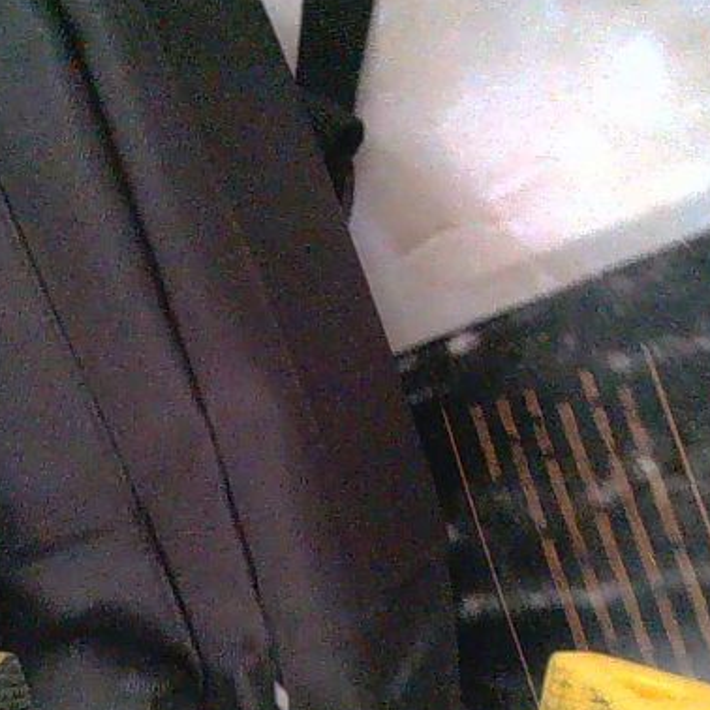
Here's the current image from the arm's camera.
> If the dark striped book at (618, 478) started tipping sideways toward the black strap at (337, 27), which side of the dark striped book at (618, 478), left or right as the camera sees it, would need a brace?
left
> If I exchange the positions of the black strap at (337, 27) and the dark striped book at (618, 478), which way does the black strap at (337, 27) travel in this photo, left or right?
right
